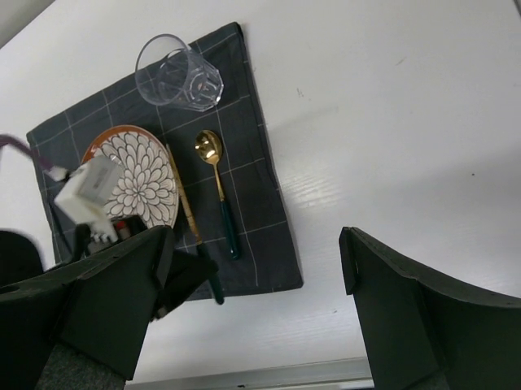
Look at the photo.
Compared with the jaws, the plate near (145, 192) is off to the left.
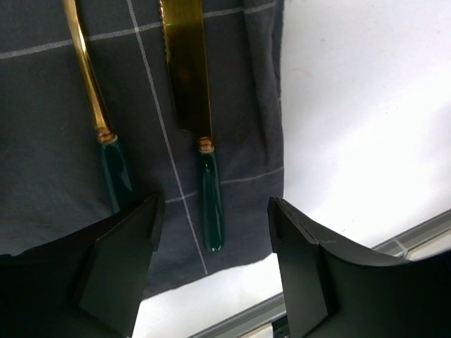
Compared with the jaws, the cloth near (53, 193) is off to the left.
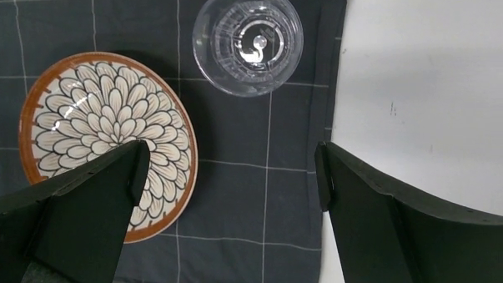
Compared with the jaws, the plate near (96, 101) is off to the left.
